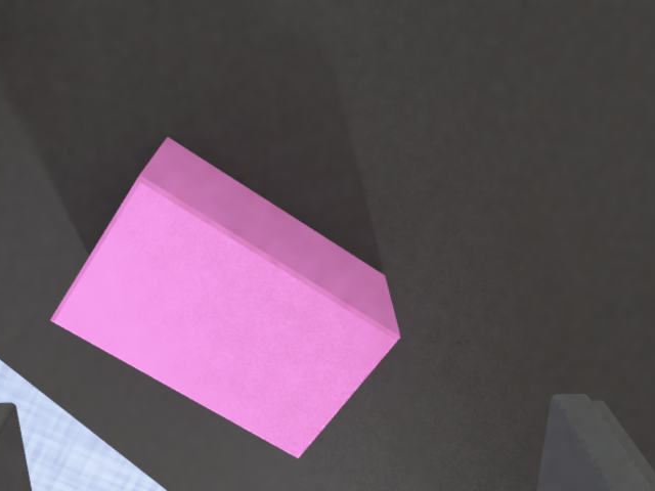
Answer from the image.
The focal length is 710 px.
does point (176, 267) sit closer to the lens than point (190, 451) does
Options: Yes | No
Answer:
Yes
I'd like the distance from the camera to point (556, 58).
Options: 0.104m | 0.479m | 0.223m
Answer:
0.223m
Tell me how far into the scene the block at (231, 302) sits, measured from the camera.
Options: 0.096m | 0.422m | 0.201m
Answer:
0.201m
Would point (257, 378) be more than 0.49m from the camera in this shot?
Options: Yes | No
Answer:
No
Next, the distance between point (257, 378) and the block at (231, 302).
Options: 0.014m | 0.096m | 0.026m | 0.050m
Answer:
0.026m
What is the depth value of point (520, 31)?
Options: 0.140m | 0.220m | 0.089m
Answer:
0.220m
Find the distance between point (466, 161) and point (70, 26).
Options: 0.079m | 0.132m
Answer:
0.132m
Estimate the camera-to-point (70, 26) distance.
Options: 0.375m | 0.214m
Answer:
0.214m
